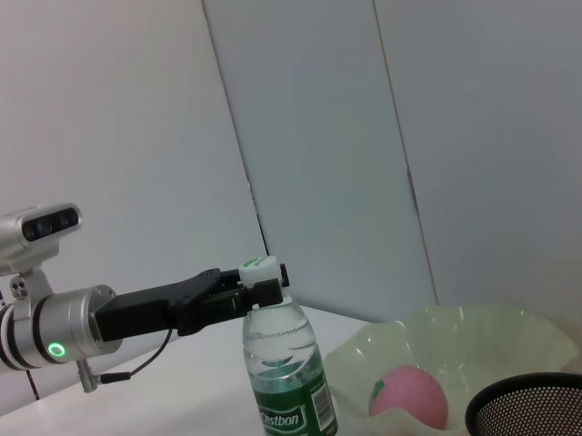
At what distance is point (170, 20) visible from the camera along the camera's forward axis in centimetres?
87.2

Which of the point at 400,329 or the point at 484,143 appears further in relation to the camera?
the point at 400,329

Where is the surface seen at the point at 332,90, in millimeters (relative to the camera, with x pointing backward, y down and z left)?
(-683, -160, -44)

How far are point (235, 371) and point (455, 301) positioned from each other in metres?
0.280

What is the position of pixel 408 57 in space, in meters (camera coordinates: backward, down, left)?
(-0.561, -0.164, -0.113)

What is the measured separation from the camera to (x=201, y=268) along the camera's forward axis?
2.966 feet

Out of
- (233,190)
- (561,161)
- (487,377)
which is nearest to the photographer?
(561,161)

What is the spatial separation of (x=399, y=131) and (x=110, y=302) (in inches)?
13.67

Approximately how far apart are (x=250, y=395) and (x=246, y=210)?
1.312 ft

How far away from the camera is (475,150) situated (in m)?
0.526

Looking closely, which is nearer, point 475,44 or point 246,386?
point 475,44

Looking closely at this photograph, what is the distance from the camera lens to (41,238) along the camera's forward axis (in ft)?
1.458

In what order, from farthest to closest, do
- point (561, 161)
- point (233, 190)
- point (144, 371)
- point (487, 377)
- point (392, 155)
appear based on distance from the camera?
point (233, 190), point (144, 371), point (392, 155), point (487, 377), point (561, 161)

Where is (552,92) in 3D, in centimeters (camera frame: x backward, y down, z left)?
(-44.3, -10.2, -20.3)

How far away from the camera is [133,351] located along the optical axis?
84.1 cm

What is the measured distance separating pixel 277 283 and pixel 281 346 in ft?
0.156

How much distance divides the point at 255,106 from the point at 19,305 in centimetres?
51.2

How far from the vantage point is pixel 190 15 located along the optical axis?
891 mm

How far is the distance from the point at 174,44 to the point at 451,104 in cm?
51.3

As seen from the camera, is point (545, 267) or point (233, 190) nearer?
point (545, 267)

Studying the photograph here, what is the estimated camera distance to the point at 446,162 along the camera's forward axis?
1.842 feet

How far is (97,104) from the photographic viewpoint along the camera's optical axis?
815 millimetres

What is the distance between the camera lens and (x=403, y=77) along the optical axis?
0.576 meters
